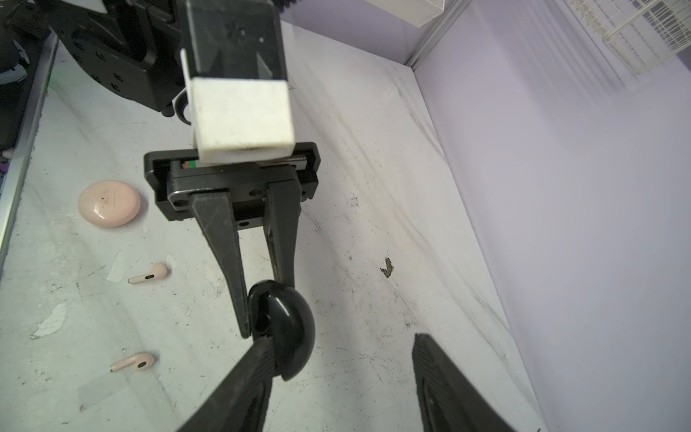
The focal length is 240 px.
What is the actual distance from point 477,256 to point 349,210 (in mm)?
322

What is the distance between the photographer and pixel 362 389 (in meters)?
0.323

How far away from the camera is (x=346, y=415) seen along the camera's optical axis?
30.4 centimetres

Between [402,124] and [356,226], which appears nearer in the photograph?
[356,226]

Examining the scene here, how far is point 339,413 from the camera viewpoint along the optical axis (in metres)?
0.301

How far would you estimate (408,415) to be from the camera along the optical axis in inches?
13.35

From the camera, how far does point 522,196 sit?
0.504 metres

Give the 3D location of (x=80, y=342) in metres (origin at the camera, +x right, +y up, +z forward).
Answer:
(-0.241, -0.113, 0.223)

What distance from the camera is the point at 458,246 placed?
519 mm

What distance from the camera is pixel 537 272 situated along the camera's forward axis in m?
0.482

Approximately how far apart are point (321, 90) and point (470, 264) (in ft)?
1.525

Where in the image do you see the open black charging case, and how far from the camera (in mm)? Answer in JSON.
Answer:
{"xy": [289, 329], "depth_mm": 126}

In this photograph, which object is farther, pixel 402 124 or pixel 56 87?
pixel 402 124

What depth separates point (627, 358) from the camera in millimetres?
380

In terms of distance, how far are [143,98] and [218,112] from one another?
0.537 ft

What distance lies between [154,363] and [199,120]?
0.901ft

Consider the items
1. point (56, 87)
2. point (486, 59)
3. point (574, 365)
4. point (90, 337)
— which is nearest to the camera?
point (90, 337)

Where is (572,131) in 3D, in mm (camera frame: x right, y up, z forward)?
(415, 133, 434)
